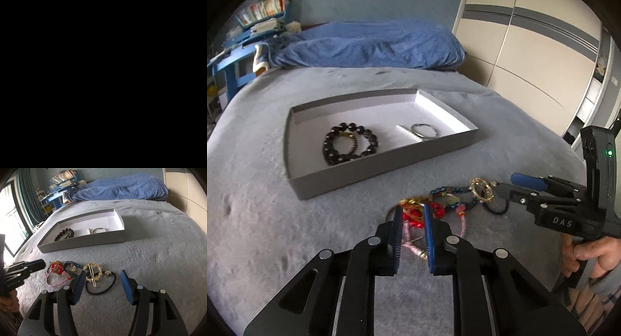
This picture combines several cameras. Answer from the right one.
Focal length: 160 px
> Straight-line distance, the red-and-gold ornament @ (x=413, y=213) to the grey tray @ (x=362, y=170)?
approximately 7.1 cm
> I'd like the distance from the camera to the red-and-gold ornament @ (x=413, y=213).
approximately 15.8 cm
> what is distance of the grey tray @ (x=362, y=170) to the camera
approximately 16.8 cm
